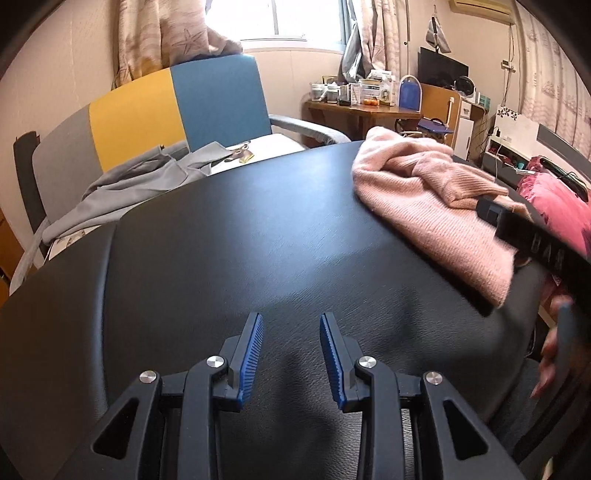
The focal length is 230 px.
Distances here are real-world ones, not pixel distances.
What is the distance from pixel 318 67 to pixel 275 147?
0.909m

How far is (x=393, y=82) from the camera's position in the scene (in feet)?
3.268

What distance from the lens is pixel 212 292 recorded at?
22.0 centimetres

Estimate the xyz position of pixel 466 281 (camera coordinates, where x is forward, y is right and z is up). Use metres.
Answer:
(0.186, 0.184, -0.025)

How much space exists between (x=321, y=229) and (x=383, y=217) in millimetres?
87

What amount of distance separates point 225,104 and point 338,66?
0.932 meters

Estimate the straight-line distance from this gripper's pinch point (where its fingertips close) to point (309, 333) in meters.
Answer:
0.061

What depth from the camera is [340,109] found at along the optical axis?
0.969 meters

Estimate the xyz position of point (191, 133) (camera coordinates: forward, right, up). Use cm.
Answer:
(75.2, -40.2, 49.5)

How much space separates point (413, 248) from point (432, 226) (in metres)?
0.036

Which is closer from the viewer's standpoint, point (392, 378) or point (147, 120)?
point (392, 378)

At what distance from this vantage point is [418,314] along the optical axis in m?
0.181

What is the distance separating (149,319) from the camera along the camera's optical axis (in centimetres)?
19.8

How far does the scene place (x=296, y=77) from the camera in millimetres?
1053

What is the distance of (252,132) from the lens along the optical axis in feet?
2.869

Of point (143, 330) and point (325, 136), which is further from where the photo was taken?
point (325, 136)

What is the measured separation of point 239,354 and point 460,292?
0.732ft

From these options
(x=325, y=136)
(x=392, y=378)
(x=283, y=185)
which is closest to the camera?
(x=392, y=378)

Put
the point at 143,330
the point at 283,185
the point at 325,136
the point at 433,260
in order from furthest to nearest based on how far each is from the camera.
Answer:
the point at 325,136 → the point at 283,185 → the point at 433,260 → the point at 143,330

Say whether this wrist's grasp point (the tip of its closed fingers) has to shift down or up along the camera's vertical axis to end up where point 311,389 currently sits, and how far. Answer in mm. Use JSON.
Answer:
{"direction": "down", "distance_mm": 63}

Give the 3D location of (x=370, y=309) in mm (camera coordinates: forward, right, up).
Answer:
(193, 71, -47)

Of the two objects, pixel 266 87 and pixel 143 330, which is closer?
pixel 143 330

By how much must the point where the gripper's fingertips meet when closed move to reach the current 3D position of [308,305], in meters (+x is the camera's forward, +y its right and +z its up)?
(0.071, 0.016, -0.009)

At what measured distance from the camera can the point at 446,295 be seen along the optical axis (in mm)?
189

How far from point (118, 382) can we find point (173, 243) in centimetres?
19.5

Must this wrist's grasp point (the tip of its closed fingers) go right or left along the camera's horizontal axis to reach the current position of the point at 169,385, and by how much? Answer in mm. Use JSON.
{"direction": "left", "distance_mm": 46}

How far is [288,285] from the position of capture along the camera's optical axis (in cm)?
22.0
